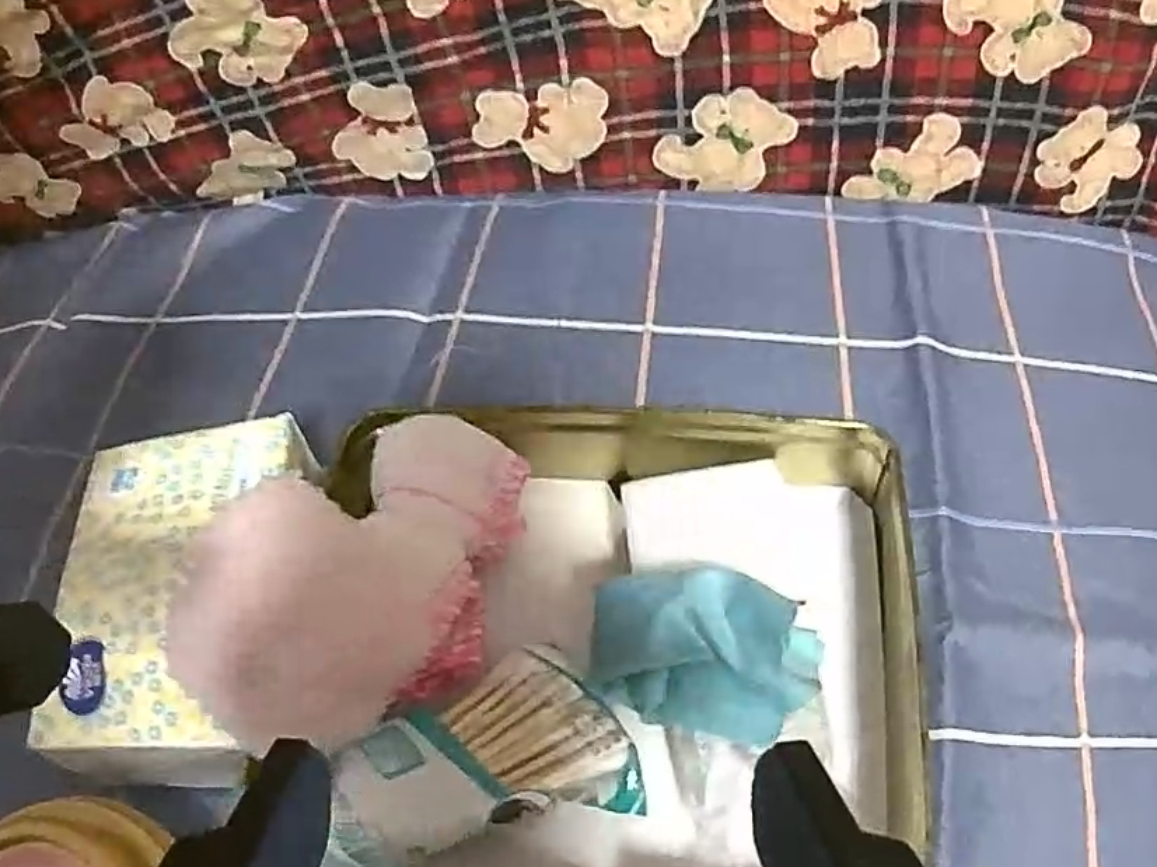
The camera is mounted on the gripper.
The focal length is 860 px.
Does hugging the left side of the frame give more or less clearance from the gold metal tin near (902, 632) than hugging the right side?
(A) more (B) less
A
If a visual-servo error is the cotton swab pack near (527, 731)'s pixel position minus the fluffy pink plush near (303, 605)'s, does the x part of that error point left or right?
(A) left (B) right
B
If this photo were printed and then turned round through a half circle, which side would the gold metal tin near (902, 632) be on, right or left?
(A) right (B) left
B
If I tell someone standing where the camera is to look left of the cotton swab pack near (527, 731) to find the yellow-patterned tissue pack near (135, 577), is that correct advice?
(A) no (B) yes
B
